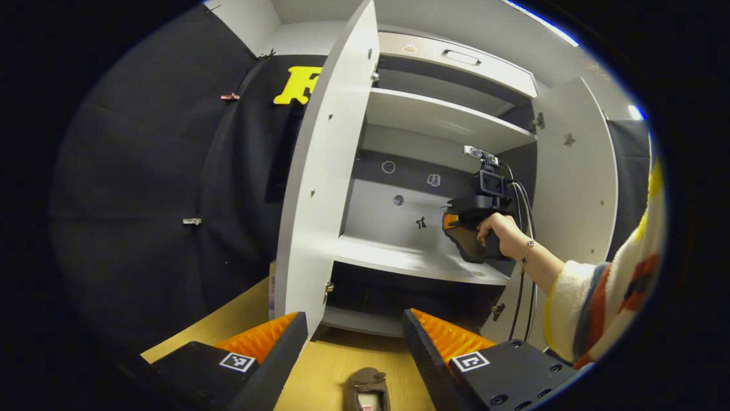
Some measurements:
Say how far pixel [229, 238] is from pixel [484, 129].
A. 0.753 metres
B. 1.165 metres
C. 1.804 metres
B
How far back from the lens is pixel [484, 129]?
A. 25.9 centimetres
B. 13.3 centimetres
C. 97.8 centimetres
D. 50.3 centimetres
D
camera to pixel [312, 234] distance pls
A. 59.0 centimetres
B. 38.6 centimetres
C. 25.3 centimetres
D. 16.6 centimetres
C
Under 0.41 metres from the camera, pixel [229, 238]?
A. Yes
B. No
B
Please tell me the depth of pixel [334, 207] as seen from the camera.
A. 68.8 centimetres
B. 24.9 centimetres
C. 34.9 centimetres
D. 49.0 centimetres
C
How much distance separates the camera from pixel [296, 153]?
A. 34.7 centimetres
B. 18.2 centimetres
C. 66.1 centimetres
B
